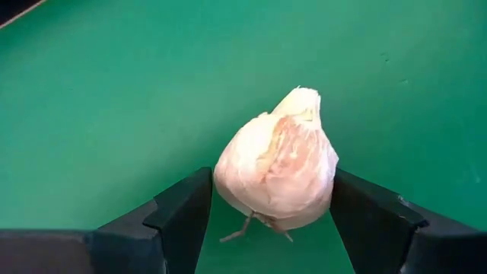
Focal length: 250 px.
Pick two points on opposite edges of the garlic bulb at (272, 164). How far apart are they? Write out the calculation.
Actual span ≈ 4.7 cm
Endpoints: (215, 165), (336, 163)
Apparent span = √((336 - 215)² + (165 - 163)²) = 121 px
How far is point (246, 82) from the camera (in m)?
0.123
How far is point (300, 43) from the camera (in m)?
0.127
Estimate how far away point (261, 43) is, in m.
0.125
